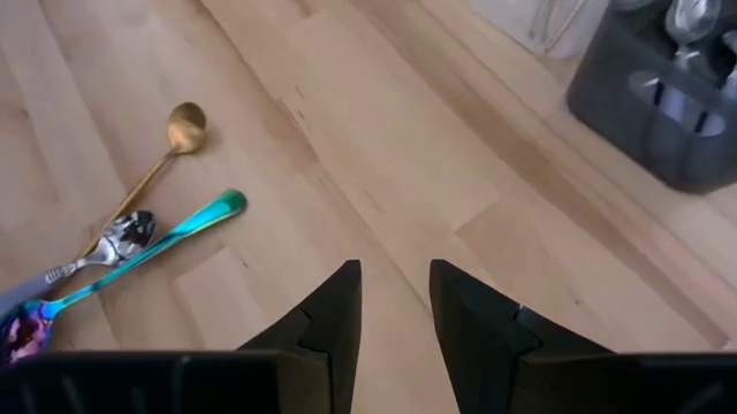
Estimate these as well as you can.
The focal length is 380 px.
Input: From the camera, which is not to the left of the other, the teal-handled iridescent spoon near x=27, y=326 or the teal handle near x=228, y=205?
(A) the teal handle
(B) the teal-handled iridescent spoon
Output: A
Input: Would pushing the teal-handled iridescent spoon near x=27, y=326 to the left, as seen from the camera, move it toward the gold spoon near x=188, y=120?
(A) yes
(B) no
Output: B
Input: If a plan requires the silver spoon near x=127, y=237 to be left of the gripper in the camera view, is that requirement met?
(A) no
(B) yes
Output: B
